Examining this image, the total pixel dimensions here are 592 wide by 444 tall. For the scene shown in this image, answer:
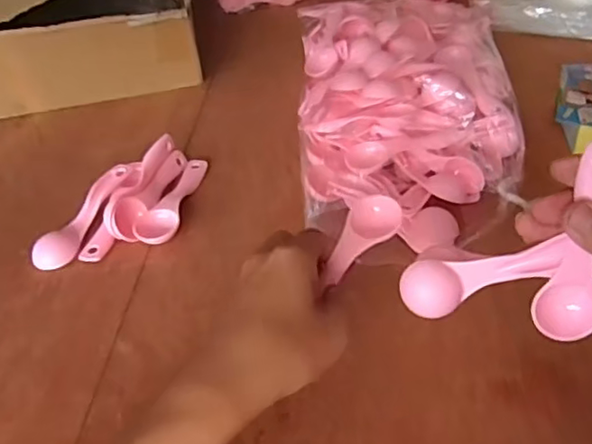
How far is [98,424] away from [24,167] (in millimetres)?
315

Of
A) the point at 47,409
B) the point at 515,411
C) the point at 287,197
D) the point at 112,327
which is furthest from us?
the point at 287,197

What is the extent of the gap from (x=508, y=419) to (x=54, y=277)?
349 millimetres

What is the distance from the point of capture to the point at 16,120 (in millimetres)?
679

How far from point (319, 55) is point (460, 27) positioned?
0.150m

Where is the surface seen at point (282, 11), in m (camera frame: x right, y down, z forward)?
(-0.020, -0.305, 0.857)

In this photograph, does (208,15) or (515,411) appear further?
(208,15)

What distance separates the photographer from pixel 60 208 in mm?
557

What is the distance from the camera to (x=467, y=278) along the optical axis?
13.65 inches

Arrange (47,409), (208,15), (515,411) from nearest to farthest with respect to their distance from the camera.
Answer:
(515,411) < (47,409) < (208,15)

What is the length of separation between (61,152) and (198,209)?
19.3 cm

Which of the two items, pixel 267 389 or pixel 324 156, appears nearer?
pixel 267 389

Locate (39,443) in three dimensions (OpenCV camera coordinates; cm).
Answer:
(-15.6, 13.4, 39.1)

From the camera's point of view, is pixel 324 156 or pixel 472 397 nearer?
pixel 472 397

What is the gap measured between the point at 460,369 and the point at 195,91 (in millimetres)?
459

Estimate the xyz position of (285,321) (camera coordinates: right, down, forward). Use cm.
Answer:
(-0.5, 5.1, 31.3)

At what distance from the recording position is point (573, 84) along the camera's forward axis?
0.550 metres

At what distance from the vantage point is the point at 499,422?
36.2cm

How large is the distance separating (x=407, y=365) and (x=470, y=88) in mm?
274

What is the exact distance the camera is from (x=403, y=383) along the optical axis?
0.385m

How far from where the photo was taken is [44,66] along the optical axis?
25.56 inches

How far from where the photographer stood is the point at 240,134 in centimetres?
62.3

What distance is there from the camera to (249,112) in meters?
0.659
